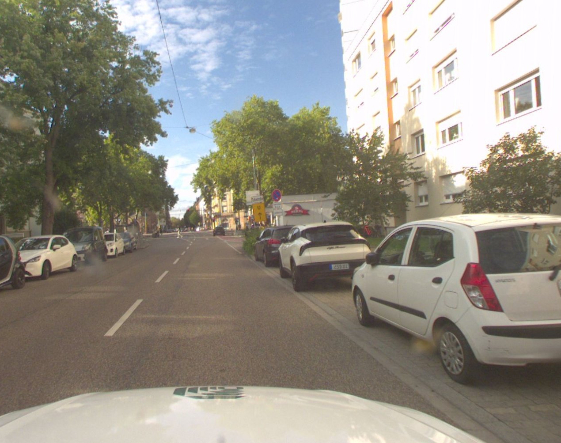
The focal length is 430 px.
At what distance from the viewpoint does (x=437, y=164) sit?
77.7 ft

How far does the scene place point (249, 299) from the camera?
907 cm

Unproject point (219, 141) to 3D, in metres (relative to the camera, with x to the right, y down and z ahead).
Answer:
(-9.52, -11.81, 63.18)

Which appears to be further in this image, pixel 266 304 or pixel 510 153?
pixel 510 153

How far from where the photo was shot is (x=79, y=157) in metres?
26.2

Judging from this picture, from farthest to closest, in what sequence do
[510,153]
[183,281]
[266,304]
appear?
[510,153] > [183,281] > [266,304]

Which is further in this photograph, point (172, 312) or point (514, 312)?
point (172, 312)

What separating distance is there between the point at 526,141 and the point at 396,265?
10647 millimetres

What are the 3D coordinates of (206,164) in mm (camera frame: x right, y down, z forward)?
(-11097, -8275, 61421)

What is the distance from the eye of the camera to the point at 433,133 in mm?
23939

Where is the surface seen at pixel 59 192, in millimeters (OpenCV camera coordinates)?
(-14821, -1910, 26519)

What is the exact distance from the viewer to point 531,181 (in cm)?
1416

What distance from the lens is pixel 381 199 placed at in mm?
23158

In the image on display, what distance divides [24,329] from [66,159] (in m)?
22.7

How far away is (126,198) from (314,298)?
69.1 m

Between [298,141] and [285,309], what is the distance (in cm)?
5432

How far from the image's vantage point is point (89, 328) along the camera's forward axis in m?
6.13

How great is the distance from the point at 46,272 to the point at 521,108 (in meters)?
19.5

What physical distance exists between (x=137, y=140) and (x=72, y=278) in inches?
508

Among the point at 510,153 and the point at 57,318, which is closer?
the point at 57,318

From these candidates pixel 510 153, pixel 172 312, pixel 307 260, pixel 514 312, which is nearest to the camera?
pixel 514 312

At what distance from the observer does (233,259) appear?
812 inches

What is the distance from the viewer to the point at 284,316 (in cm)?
745
